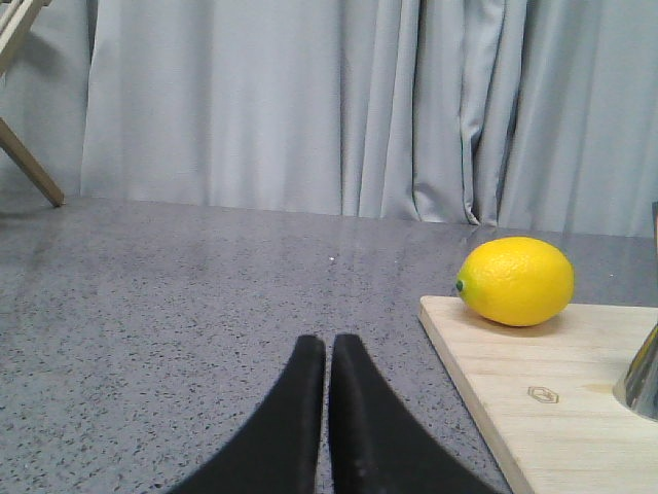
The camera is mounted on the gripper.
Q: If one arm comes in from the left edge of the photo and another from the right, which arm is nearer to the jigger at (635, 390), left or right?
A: right
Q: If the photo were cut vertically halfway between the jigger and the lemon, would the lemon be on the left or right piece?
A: left
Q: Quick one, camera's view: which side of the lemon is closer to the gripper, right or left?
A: left
